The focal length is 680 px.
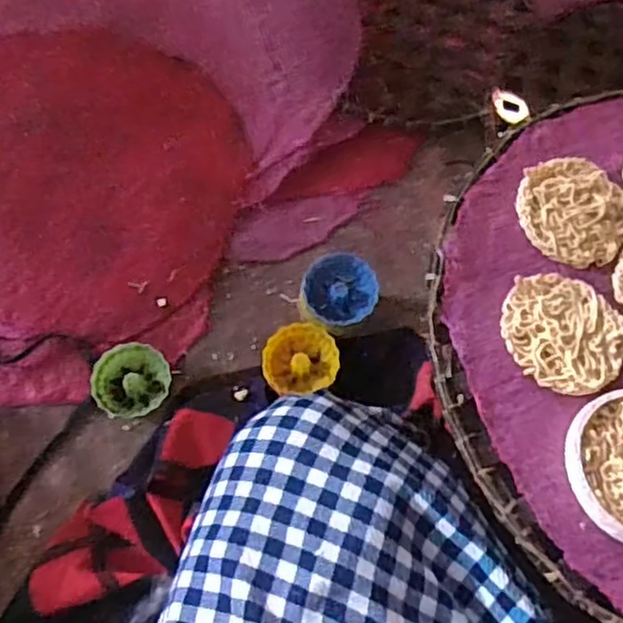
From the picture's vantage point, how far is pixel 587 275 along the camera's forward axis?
1.409 feet

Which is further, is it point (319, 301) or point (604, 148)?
point (319, 301)

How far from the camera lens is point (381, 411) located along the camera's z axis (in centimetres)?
56.1

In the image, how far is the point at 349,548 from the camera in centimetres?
40.1

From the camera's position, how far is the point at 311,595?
390mm

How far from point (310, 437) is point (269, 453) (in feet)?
0.093

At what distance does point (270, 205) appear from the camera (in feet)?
2.189

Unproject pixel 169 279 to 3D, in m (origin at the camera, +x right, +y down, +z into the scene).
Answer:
(-0.131, -0.030, 0.631)

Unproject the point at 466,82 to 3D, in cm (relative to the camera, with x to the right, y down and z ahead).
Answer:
(17.3, -25.6, 74.0)

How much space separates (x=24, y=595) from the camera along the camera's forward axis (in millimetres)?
522

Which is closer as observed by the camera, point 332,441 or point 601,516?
point 601,516

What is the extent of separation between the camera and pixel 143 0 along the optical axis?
28.27 inches

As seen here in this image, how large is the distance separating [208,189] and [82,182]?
11.8 centimetres

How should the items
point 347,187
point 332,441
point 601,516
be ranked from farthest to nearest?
point 347,187, point 332,441, point 601,516

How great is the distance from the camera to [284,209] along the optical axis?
2.193 ft

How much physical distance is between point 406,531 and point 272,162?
396mm

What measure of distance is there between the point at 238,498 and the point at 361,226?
12.96 inches

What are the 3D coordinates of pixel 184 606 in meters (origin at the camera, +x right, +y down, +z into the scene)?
(-0.075, 0.175, 0.410)

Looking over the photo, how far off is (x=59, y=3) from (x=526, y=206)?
0.557 meters

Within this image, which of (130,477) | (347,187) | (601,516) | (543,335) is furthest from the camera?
(347,187)

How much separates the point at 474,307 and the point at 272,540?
0.611 feet

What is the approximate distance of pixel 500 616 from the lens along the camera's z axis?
41.8cm

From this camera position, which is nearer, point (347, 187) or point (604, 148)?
point (604, 148)
